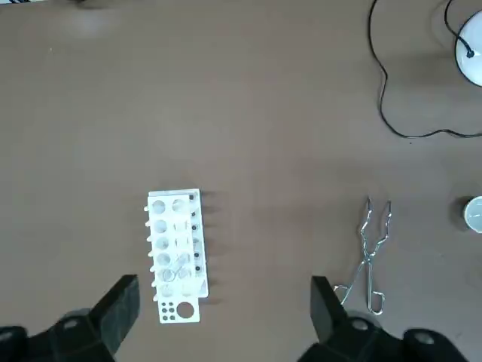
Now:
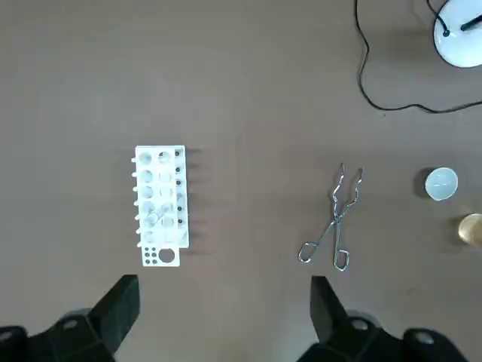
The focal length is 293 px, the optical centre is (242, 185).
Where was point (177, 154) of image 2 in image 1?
[191, 198]
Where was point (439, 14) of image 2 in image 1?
[460, 35]
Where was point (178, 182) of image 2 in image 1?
[194, 227]
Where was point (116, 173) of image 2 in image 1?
[129, 220]
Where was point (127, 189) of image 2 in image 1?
[139, 238]
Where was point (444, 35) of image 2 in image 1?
[468, 56]
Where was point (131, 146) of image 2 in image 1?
[143, 192]
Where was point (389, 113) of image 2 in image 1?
[416, 141]
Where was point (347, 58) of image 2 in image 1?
[365, 87]
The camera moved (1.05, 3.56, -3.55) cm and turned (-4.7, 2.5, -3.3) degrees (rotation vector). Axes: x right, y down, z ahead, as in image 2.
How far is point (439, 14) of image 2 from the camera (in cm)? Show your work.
Same point in image 1: (460, 35)
Lens distortion: small
With the camera's turn undone = (460, 35) rotated by (4.7, -2.5, 3.3) degrees = (459, 22)
Parallax in x = 459 − 439 = 20 px
Pixels from centre = 459 − 242 = 217 px
Depth = (focal length × move right − pixels from centre × move ahead) / parallax = (293 × 1.05 − 217 × (-3.55)) / 20 = (307.65 − (-770.35)) / 20 = 1078 / 20 = 53.9 cm
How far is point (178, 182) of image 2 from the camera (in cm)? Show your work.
Same point in image 1: (194, 227)
Lens distortion: small
With the camera's turn undone = (194, 227) rotated by (4.7, -2.5, 3.3) degrees = (180, 200)
Parallax in y = 200 − 182 = 18 px
Pixels from centre = 200 − 185 = 15 px
Depth = (focal length × move down − pixels from centre × move ahead) / parallax = (293 × 3.56 − 15 × (-3.55)) / 18 = (1043.08 − (-53.25)) / 18 = 1096.33 / 18 = 60.9 cm
